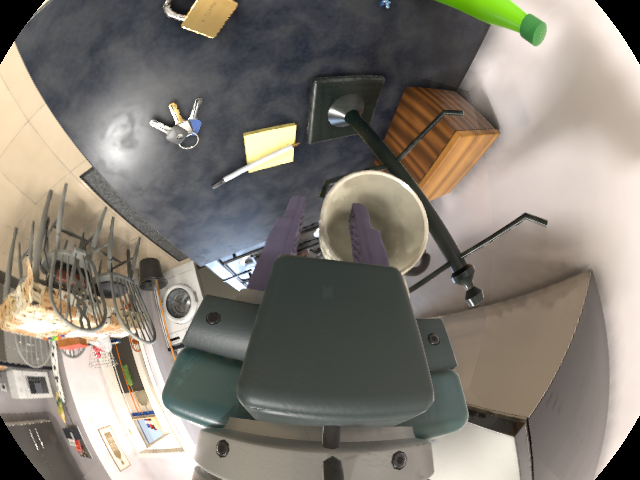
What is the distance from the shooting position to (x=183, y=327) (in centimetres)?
190.1

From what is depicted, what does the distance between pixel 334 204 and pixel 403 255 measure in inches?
3.04

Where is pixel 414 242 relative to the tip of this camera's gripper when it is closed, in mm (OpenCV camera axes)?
(73, 26, 6)

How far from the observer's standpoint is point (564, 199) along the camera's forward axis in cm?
19.6

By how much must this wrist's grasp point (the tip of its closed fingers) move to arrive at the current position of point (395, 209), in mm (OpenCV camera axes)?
(66, -6, 33)

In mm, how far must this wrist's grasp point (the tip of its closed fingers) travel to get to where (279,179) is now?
233

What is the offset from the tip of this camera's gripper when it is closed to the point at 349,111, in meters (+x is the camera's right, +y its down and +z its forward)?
(0.033, -0.149, 0.092)

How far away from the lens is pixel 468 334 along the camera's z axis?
360mm

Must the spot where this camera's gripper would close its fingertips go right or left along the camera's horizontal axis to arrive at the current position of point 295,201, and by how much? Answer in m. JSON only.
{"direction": "left", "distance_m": 0.023}

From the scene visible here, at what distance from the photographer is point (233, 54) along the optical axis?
0.150 meters

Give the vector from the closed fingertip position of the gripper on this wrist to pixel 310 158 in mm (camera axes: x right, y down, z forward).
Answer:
(-22, -115, 189)

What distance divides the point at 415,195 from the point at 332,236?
0.104 meters

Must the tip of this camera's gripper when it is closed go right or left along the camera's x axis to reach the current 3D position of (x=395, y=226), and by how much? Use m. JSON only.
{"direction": "right", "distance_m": 0.071}

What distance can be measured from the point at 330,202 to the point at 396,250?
8.7 cm

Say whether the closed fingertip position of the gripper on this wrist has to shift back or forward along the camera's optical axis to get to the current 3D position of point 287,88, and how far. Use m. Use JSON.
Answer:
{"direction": "forward", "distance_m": 0.050}

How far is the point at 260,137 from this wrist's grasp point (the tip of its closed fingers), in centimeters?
16.9

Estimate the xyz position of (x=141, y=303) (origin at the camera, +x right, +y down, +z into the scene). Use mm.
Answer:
(-1308, 465, 1192)

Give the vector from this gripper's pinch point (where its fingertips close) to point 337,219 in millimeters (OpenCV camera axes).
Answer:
(13, 1, 73)

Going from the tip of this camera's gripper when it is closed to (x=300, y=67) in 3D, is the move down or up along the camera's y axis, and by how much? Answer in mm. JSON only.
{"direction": "up", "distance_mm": 173}

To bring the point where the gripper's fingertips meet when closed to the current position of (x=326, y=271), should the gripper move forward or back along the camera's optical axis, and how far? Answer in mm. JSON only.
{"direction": "back", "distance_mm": 119}
